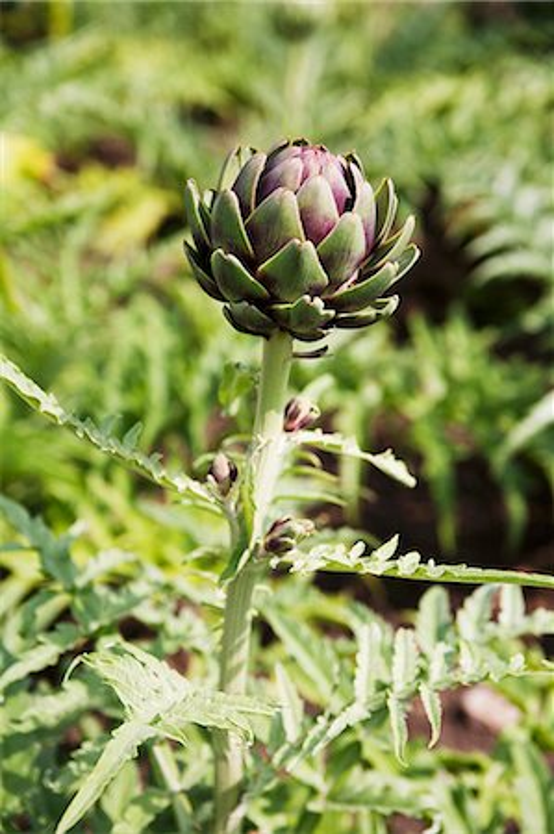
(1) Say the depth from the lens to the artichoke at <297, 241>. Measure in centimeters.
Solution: 69.7
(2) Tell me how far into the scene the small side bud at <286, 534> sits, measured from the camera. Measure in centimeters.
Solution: 76.8
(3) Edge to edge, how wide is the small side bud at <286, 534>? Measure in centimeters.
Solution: 1.4
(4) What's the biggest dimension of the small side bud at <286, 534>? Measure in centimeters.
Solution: 2.3
